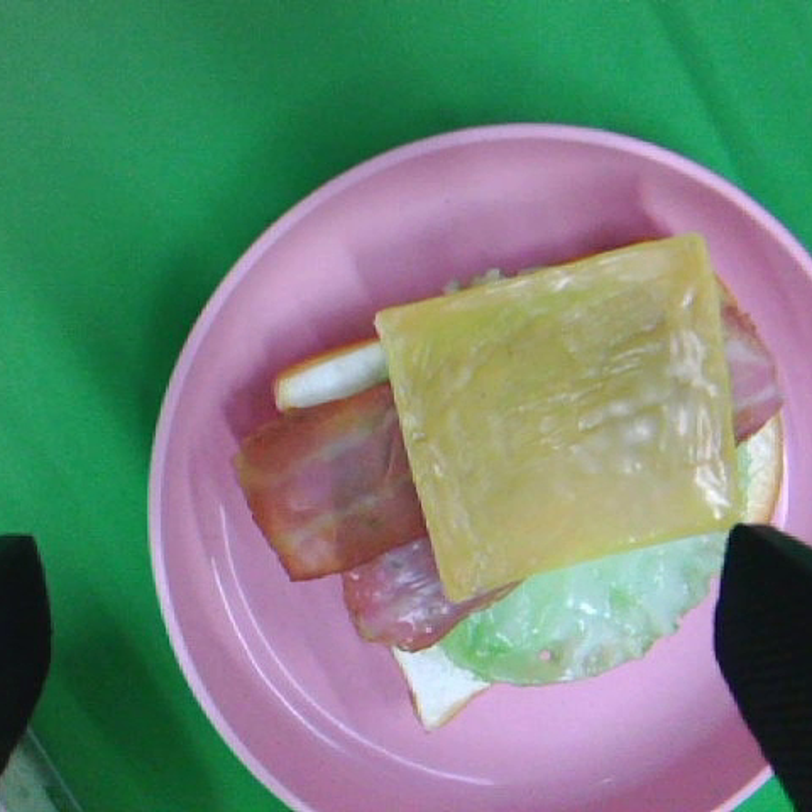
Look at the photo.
> Closer to the gripper's fingertips: the plate located at (308, 701) or the bacon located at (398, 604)?
the bacon
> Could you work out how the bacon located at (398, 604) must move to reach the cheese located at (564, 389), in terms of the camera's left/right, up/down and forward/back? Report lengths in cm.
4 cm right, 6 cm up, 1 cm back
> which way from the jaws is the sandwich in the image, right or left?
right
